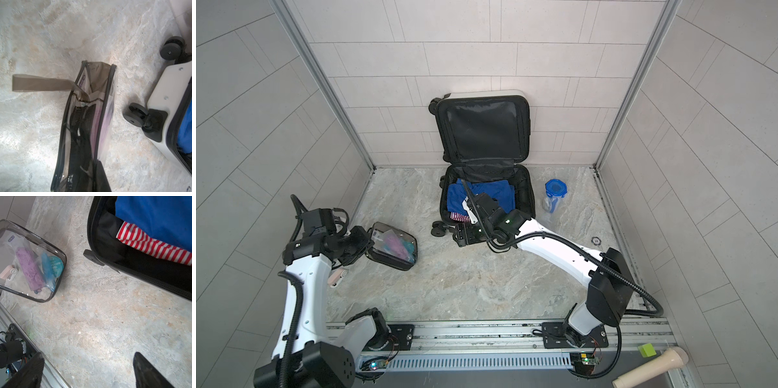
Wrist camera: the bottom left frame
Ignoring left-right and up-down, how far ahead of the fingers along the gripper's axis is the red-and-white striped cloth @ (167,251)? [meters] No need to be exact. Approximately 0.14 m.
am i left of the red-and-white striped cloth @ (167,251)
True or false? True.
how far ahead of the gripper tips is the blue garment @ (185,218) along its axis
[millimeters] 115 mm in the pointing direction.
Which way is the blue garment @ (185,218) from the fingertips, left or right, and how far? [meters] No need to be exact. Close to 0.13 m to the right.
